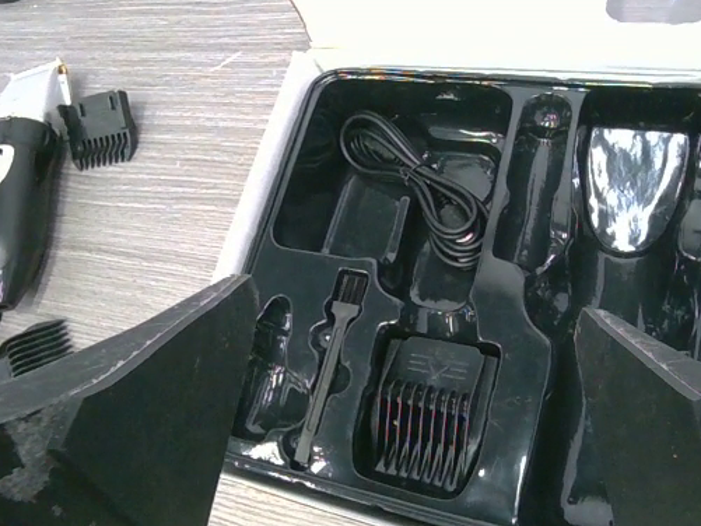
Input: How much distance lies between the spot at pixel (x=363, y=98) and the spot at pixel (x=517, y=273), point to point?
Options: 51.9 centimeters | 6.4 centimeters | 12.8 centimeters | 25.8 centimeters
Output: 12.8 centimeters
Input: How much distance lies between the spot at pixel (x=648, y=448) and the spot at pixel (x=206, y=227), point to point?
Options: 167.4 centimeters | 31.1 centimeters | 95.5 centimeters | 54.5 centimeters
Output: 31.1 centimeters
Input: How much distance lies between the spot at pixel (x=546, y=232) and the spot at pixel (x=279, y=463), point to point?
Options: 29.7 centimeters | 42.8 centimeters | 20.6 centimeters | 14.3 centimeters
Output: 14.3 centimeters
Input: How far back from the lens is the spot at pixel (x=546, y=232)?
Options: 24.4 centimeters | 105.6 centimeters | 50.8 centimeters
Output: 24.4 centimeters
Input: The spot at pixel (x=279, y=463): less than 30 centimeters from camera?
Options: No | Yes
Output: Yes
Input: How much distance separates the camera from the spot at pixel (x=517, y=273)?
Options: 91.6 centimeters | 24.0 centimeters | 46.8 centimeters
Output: 24.0 centimeters
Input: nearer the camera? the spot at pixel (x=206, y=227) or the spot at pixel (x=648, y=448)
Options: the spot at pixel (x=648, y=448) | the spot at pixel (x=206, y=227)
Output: the spot at pixel (x=648, y=448)
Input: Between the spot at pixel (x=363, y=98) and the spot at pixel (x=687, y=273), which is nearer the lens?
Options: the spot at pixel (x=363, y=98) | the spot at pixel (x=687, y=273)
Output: the spot at pixel (x=687, y=273)
